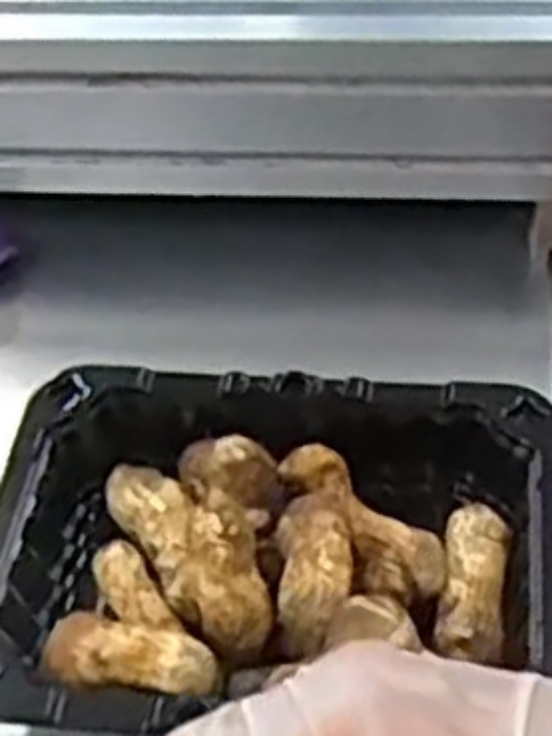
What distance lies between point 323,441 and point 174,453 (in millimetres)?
55

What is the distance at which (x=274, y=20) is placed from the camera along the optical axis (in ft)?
1.461

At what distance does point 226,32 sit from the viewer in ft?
1.470

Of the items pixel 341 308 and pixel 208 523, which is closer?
pixel 208 523

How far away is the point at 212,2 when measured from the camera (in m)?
0.450

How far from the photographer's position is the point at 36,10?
0.456 meters

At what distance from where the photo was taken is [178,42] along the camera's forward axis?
453mm

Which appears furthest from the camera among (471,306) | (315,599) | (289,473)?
(471,306)

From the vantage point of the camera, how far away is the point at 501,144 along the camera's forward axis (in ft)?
1.536

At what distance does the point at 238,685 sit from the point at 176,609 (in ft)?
0.102

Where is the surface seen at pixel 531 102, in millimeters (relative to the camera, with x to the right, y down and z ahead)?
(95, -99, 449)

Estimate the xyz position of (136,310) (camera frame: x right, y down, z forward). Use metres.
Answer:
(-0.061, -0.026, 0.546)

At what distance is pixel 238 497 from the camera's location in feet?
1.341

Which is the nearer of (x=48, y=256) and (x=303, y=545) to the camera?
(x=303, y=545)

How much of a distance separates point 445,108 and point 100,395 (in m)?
0.165

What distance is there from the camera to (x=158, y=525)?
0.432 metres

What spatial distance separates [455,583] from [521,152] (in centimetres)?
16.7

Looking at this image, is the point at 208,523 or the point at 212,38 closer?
the point at 208,523

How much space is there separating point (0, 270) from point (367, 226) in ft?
0.513

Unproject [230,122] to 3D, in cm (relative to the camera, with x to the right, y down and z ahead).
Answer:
(-1.8, -9.6, 47.8)

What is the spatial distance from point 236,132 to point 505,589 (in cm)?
20.0

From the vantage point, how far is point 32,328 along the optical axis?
0.566 m

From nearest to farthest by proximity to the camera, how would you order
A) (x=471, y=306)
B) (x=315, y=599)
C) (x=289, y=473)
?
(x=315, y=599) < (x=289, y=473) < (x=471, y=306)
